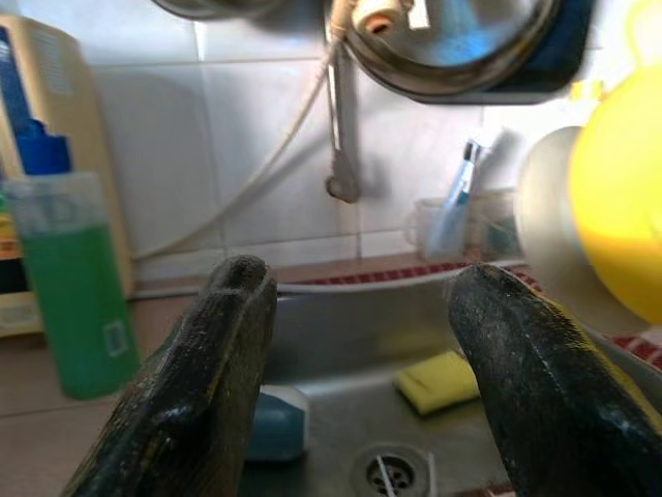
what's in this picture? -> A gripper's two dark fingers reach over a metal sink with a yellow sponge in it, with a bottle of green liquid on the left and white tiles behind.
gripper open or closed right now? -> open
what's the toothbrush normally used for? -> brushing teeth
I'd like the distance from the camera to the yellow sponge at (441, 377). -> 541 mm.
